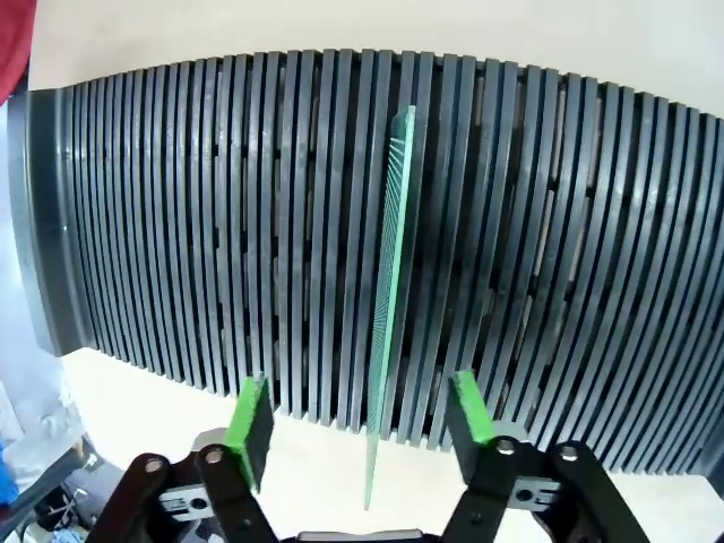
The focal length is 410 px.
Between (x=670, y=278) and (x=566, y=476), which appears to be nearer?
(x=566, y=476)

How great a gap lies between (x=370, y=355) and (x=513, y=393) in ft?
0.22

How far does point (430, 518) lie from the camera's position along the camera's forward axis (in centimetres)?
23.6

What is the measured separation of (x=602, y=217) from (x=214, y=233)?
0.17 meters

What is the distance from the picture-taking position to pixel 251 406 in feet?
0.40

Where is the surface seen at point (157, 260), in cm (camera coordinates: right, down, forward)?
(-10.7, -0.9, 19.8)

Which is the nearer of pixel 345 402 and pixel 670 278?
pixel 670 278

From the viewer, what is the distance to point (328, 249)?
0.17m

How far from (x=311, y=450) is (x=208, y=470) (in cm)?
15.7

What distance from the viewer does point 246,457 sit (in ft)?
0.34

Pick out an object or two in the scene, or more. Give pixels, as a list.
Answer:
- circuit board (391, 306)

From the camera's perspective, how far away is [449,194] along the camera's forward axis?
15.1cm

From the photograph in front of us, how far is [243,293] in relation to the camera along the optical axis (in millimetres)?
190

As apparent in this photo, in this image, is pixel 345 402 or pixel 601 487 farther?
pixel 345 402

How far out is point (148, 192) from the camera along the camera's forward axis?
18.4cm

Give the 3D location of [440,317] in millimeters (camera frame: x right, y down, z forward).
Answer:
(33, 16, 166)

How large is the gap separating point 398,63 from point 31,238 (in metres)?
0.23

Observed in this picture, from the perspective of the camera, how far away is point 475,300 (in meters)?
0.16
